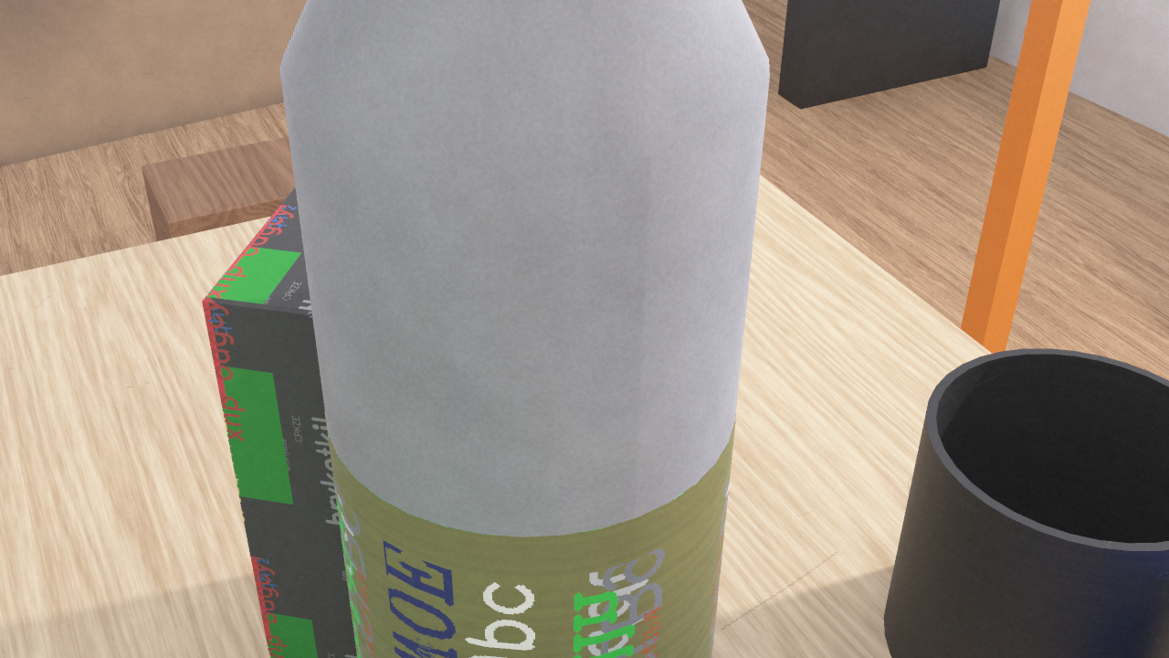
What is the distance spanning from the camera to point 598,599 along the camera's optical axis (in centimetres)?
25.5

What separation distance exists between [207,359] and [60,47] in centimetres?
225.4

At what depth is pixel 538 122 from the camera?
197mm

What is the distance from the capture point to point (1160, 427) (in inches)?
15.88

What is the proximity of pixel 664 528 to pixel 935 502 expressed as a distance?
14.8cm

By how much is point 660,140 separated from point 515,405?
0.176ft

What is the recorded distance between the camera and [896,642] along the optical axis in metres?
0.413

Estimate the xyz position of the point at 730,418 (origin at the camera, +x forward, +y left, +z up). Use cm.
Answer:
(26.1, -3.0, -1.8)

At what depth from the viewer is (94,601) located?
1.425 feet

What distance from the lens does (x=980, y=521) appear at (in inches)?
14.00

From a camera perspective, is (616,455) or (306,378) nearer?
(616,455)

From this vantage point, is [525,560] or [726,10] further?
[525,560]

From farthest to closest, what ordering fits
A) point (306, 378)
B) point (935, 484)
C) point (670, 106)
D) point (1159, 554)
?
point (935, 484) → point (1159, 554) → point (306, 378) → point (670, 106)

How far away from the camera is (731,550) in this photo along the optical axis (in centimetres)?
45.8

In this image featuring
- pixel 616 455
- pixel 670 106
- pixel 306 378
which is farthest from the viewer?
pixel 306 378

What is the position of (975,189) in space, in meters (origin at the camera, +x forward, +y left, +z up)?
(2.566, -0.781, 0.278)

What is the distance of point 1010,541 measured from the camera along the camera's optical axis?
35.0 cm

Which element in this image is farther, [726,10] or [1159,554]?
[1159,554]

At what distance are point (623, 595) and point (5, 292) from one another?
1.427 ft

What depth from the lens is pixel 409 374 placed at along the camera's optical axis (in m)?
0.226

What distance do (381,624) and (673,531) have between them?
0.068 m

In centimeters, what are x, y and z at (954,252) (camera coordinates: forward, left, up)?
(236.6, -68.2, 14.0)

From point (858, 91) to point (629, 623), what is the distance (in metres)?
2.781
